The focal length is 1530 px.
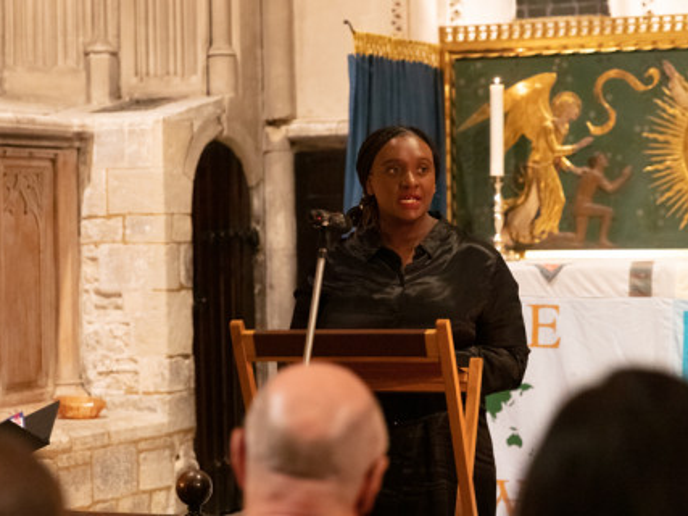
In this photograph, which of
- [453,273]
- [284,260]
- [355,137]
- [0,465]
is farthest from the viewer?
[284,260]

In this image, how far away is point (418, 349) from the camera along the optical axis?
10.2 ft

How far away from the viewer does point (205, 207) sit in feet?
27.4

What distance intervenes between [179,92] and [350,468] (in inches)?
272

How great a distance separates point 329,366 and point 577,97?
6.22 meters

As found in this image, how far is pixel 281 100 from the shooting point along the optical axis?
28.2 feet

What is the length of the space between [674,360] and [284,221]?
2.94m

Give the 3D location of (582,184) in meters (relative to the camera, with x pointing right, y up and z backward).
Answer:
(1.19, 0.36, -7.65)

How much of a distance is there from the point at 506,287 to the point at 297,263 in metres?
5.23

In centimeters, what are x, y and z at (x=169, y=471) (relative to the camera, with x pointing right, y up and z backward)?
(-89, -109, -782)

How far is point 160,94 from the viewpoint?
8.31 m

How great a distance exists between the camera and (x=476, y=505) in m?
3.36

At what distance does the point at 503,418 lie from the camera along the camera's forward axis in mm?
6437

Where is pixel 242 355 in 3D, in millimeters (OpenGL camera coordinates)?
(-222, -214, -3347)

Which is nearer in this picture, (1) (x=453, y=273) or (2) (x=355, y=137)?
(1) (x=453, y=273)

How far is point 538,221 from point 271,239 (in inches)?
68.0

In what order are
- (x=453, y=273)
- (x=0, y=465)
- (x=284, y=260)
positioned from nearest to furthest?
1. (x=0, y=465)
2. (x=453, y=273)
3. (x=284, y=260)

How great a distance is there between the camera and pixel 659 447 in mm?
1339

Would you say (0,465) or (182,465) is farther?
(182,465)

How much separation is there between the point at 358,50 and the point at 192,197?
144 centimetres

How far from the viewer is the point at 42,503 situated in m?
1.26

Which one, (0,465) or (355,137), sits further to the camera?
(355,137)

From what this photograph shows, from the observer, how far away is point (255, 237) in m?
8.70
